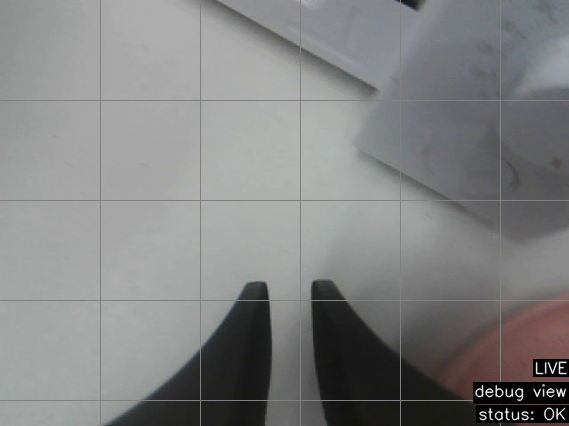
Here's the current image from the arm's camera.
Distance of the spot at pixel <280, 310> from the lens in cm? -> about 18cm
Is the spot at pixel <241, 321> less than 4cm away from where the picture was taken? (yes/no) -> no
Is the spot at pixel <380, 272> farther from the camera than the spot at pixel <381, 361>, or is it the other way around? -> the spot at pixel <380, 272>
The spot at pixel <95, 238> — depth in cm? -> about 18cm
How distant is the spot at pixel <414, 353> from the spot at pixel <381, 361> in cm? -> about 11cm
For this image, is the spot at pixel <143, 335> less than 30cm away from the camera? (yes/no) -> yes
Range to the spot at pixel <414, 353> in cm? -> about 18cm
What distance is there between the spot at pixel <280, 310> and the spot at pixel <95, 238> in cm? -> about 7cm
